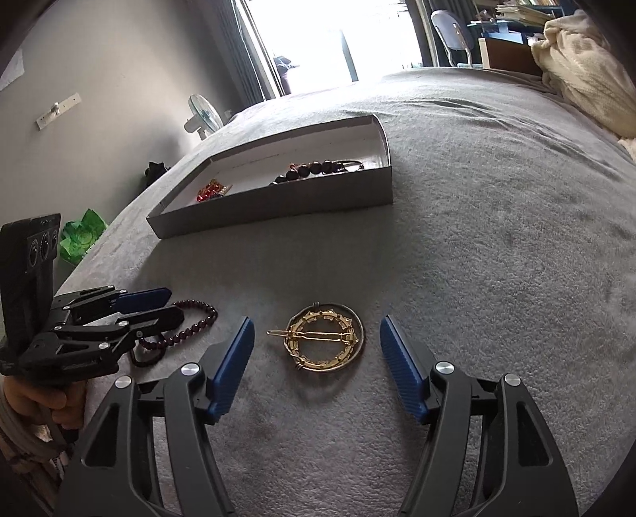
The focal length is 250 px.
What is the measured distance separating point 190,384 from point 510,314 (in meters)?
0.154

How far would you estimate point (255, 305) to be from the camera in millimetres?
161

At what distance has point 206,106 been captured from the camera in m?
1.481

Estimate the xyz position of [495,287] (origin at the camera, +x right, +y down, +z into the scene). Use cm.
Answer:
(10.8, 1.6, 11.7)

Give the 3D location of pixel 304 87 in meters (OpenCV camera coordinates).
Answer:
(-0.132, -2.164, 2.502)

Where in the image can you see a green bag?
(81,236)

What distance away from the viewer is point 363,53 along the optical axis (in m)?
1.871

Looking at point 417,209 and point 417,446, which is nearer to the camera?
point 417,446

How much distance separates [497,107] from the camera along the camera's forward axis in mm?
339

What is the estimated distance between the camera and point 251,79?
76.81 inches

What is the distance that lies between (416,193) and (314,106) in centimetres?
57.7

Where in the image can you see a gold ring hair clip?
(324, 341)

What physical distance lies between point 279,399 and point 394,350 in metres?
0.063

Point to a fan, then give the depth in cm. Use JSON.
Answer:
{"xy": [202, 115], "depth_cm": 148.0}

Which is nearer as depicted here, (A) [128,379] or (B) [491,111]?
(A) [128,379]

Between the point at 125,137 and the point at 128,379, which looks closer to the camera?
the point at 128,379

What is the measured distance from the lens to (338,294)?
5.92 inches

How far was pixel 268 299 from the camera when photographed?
162mm

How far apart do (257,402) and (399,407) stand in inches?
2.81

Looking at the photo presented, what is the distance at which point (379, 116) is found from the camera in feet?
1.302
